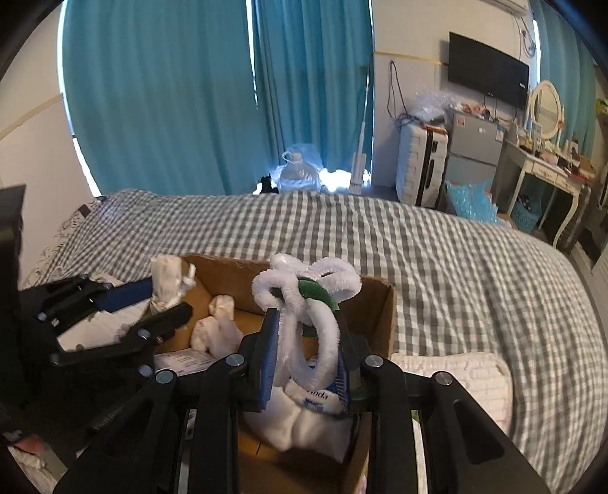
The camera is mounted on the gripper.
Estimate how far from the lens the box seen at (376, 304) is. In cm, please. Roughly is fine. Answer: It's about 20 cm away.
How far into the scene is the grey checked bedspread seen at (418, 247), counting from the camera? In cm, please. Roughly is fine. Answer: Somewhere near 33 cm.
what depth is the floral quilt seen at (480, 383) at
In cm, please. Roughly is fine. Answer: Depth: 19 cm.
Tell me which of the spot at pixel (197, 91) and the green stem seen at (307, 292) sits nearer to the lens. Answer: Going with the green stem seen at (307, 292).
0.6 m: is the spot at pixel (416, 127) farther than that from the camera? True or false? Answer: true
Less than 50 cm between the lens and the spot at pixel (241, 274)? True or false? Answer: true
